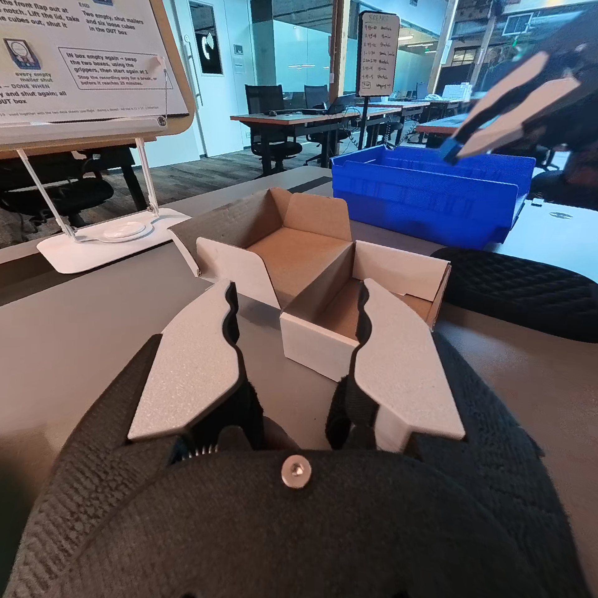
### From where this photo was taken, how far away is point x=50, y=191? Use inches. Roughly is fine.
55 inches or so.

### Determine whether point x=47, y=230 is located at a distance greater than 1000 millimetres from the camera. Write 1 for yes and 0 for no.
1

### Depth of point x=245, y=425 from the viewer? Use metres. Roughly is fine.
The camera is 0.18 metres from point x=245, y=425.

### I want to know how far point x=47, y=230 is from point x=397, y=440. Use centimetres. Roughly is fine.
They're about 310 centimetres apart.

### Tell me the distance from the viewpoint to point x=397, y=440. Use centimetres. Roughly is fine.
Roughly 6 centimetres from the viewpoint.

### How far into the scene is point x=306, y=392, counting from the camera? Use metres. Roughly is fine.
Around 0.20 metres.

